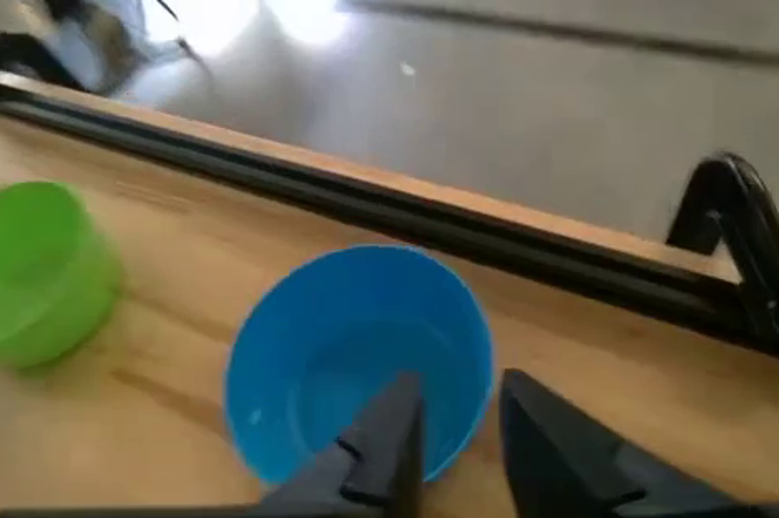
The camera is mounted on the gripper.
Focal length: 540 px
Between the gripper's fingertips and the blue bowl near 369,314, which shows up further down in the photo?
The gripper's fingertips.
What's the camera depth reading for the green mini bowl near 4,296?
34.5 centimetres.
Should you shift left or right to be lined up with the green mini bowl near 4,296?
Left.
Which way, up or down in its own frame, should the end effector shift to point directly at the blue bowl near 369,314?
Down.
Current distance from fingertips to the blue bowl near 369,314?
17.6 centimetres.
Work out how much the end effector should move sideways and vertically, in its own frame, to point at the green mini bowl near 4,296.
Left: 27.8 centimetres / down: 6.3 centimetres.
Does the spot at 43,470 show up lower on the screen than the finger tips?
Yes.
